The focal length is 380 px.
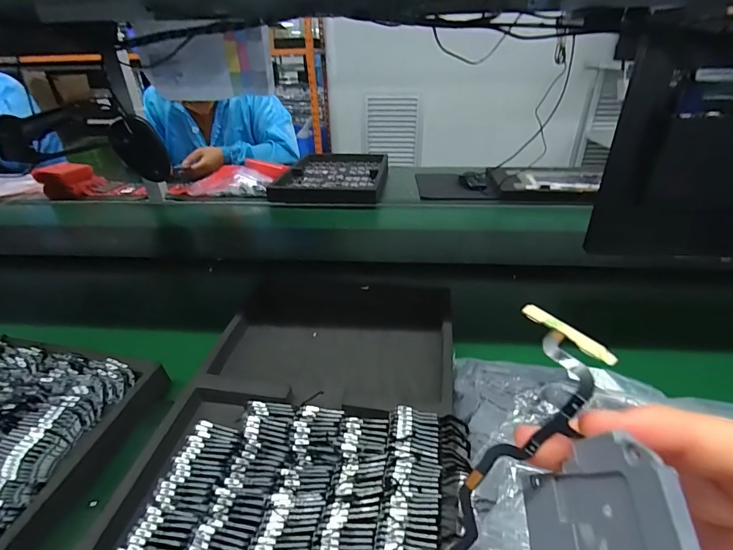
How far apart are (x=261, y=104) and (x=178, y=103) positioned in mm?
301

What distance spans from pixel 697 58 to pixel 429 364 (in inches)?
20.58

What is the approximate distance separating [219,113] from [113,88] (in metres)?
0.475

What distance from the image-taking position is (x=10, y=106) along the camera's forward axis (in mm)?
1549

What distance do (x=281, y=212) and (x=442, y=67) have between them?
210.0 centimetres

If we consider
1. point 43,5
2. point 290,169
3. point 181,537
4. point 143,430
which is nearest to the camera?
point 181,537

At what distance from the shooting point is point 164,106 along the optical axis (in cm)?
136.4

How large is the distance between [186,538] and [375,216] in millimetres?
795

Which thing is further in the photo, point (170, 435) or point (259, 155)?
point (259, 155)

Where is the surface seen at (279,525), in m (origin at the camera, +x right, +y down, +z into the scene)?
(-0.070, 0.202, 0.306)

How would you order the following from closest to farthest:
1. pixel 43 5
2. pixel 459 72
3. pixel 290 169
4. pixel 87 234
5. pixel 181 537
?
pixel 181 537, pixel 43 5, pixel 87 234, pixel 290 169, pixel 459 72

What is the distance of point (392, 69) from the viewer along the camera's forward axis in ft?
8.569

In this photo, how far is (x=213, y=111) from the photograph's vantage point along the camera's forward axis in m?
1.337

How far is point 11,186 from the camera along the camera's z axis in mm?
1093

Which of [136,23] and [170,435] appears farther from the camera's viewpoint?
[136,23]

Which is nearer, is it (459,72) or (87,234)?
(87,234)

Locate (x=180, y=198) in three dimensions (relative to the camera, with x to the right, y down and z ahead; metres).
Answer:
(-0.524, -0.214, 1.075)

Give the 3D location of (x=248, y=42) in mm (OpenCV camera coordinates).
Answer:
(-258, -510, 834)

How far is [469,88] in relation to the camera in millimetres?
2552

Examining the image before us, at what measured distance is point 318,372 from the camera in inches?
18.61

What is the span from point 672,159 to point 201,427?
70.2cm

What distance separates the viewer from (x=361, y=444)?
363 mm

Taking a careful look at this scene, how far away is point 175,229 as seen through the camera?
1.016 m
